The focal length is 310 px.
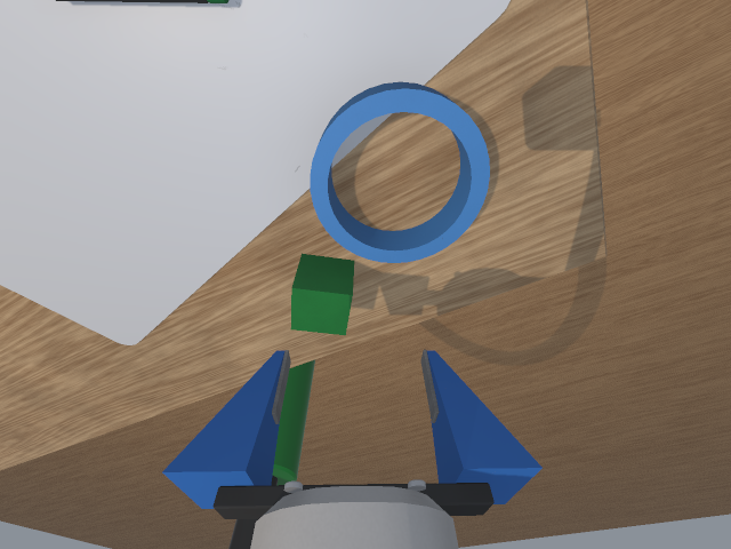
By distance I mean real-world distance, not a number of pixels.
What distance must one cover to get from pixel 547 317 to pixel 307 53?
1.353m

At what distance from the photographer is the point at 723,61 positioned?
2.380 feet

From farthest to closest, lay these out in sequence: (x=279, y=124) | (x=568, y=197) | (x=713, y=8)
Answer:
(x=713, y=8) → (x=568, y=197) → (x=279, y=124)

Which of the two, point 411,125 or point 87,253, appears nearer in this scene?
point 411,125

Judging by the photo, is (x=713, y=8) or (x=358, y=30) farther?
(x=713, y=8)

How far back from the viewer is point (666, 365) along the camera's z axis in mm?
1428

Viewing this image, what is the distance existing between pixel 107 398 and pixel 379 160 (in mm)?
383

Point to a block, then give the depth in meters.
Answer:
(322,294), 0.195 meters

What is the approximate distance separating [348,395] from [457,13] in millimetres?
1620

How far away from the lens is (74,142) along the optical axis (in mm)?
175

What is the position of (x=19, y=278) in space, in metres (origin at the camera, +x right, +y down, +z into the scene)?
(-0.259, 0.003, 0.234)

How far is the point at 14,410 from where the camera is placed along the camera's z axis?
0.352m

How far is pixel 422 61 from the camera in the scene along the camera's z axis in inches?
5.96

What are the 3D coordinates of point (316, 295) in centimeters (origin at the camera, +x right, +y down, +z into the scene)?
(-3.0, 1.3, 19.6)

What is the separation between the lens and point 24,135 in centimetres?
17.2

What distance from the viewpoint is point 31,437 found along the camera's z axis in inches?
15.45

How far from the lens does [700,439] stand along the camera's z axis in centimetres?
187.0

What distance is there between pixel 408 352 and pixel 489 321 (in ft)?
1.202
